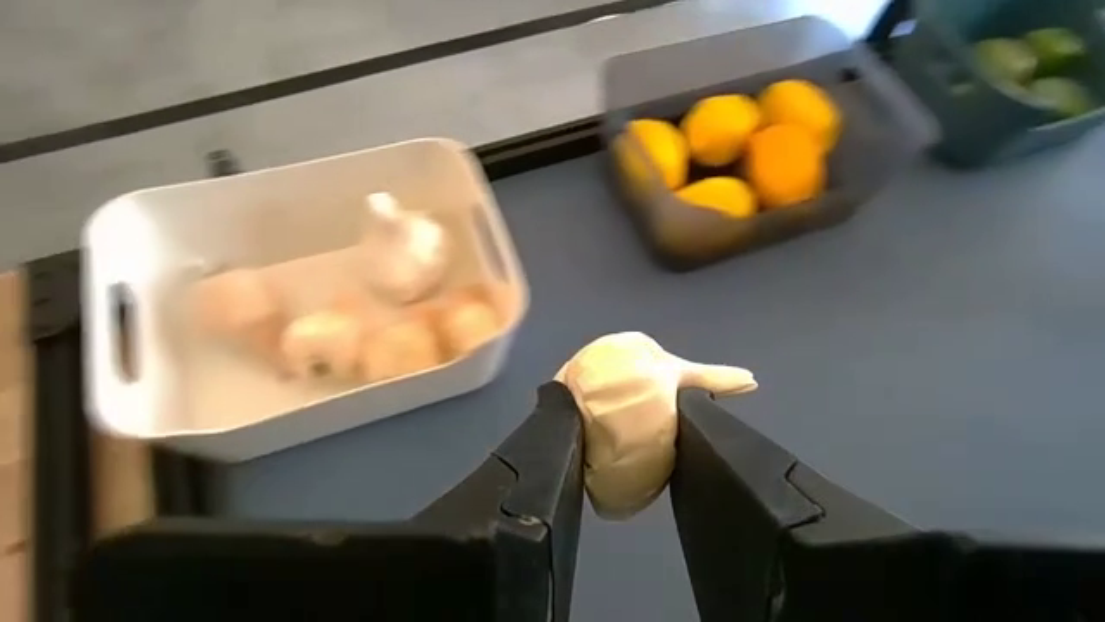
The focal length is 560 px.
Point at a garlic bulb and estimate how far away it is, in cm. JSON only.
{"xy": [404, 239], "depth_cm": 33.2}
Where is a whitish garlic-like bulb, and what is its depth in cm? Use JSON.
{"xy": [320, 342], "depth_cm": 29.8}
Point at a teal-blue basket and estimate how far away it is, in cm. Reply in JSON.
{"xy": [998, 128], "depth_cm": 41.1}
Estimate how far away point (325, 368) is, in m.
0.31
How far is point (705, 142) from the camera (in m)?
0.40
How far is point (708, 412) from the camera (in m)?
0.09
